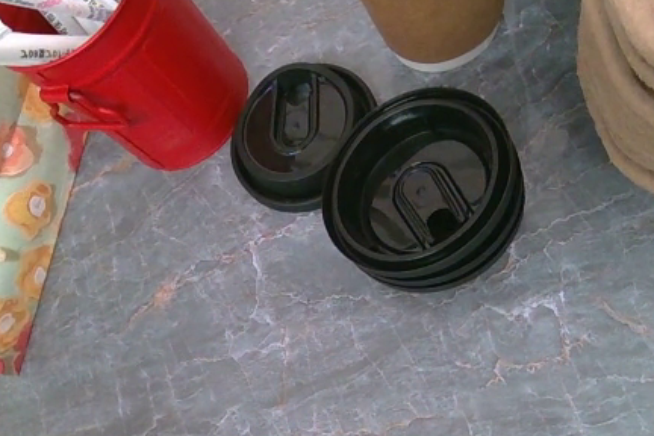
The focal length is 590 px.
With y measured upward from the image's bottom edge, which of the brown cup at pixel (435, 14) or the black lid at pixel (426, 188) comes first when sorting by y descending?
=> the brown cup
Would shoving the black lid rightward bring it closer to the middle of the picture?
=> no
Rotate this image 180 degrees: would the black lid then appear higher than the red cup at pixel (156, 80)?
=> yes
Suppose the black lid and the red cup at pixel (156, 80) swapped spots. In the image, which side of the black lid would the red cup at pixel (156, 80) then be on: right or left?
=> right
In this photo, which edge of the red cup at pixel (156, 80) faces toward the brown cup at pixel (435, 14): left or right?
=> right
